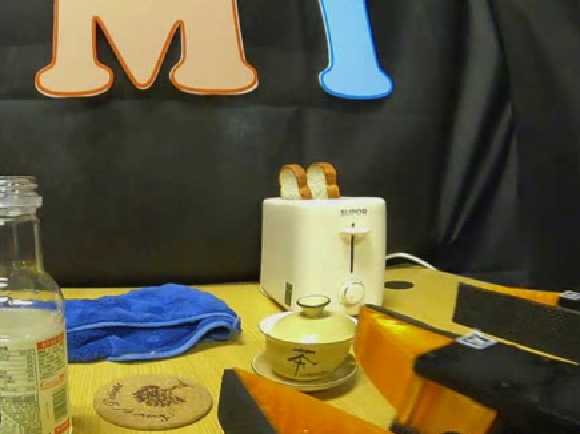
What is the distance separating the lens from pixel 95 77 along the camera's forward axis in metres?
0.598

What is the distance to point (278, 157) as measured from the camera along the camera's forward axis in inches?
30.35

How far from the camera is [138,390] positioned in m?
0.308

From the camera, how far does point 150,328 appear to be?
40.6 cm

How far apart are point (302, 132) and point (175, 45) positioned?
0.288 metres

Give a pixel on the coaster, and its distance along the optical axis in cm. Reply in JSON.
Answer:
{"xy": [151, 401], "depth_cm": 29.4}

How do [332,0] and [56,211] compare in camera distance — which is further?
[332,0]

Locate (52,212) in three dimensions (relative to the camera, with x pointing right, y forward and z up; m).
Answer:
(-0.379, 0.609, 0.006)

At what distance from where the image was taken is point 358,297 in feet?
1.951

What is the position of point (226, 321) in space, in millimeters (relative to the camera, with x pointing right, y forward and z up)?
(-62, 441, -126)

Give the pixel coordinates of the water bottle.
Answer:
(15,330)

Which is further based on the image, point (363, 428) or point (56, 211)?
point (56, 211)

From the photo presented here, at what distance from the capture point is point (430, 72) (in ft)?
3.029

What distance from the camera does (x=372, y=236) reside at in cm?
60.8

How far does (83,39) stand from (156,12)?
141 millimetres

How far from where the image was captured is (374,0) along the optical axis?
2.765 feet

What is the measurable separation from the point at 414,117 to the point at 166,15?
56.7 centimetres

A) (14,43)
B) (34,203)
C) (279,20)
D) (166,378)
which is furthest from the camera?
(279,20)

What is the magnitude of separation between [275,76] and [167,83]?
0.204m

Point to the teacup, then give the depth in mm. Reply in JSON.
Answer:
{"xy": [308, 345], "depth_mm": 335}
